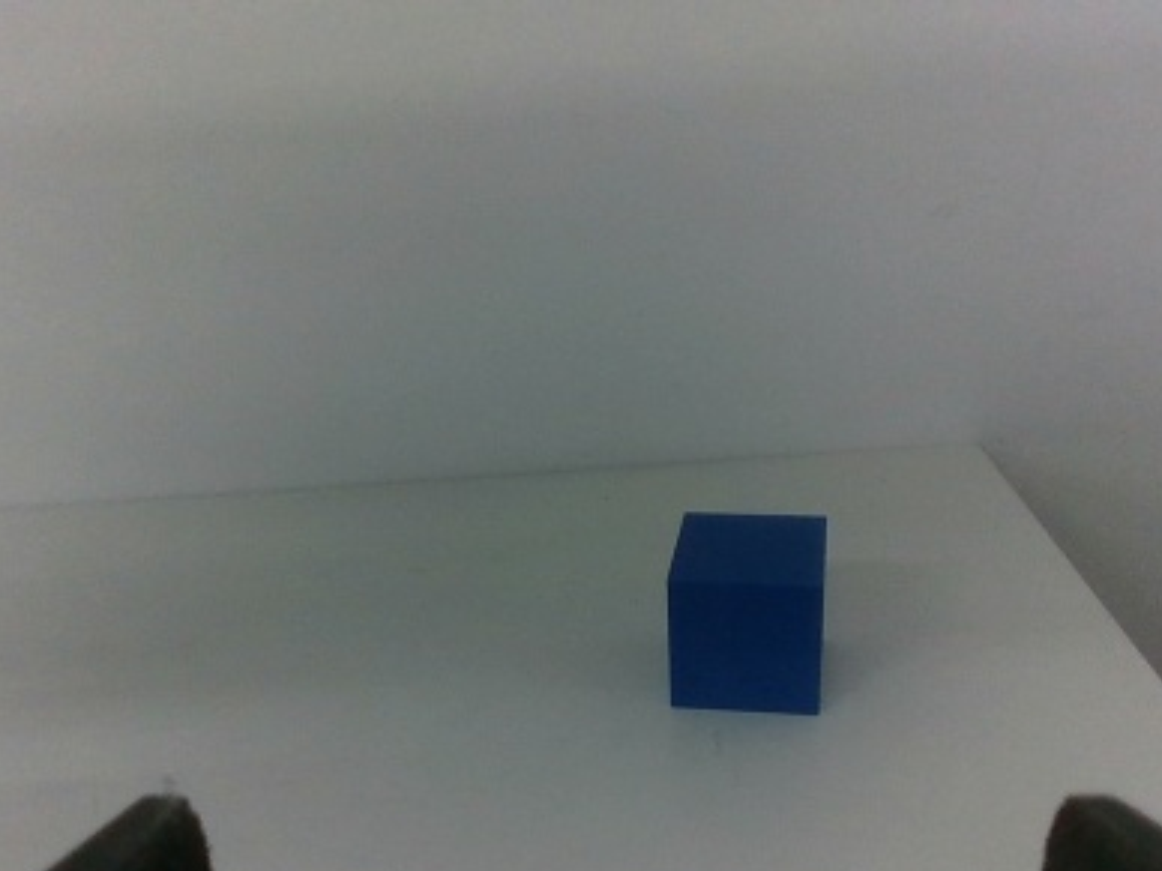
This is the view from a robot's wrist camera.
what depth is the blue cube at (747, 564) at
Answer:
44.8 centimeters from the camera.
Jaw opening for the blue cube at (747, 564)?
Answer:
Roughly 5.0 centimeters.
